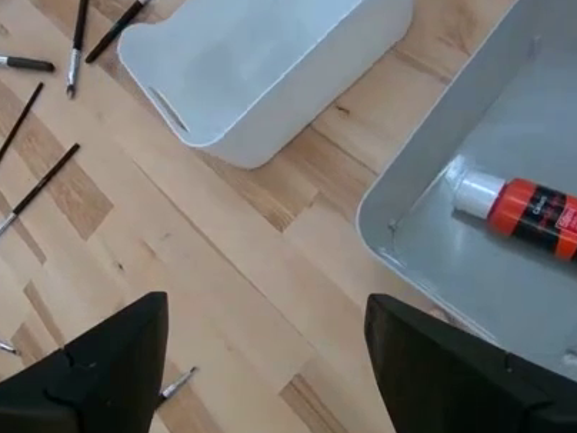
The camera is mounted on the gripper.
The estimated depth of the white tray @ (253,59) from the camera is 0.40 m.
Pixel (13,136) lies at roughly 0.49 m from the camera.
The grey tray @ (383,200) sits 0.29 m from the camera.
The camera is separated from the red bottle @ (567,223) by 0.27 m.
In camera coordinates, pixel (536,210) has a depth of 0.28 m.
